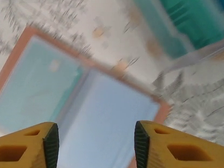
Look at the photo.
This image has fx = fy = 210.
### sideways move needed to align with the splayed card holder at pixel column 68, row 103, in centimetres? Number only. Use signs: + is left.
3

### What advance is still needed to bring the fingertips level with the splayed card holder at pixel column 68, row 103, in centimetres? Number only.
9

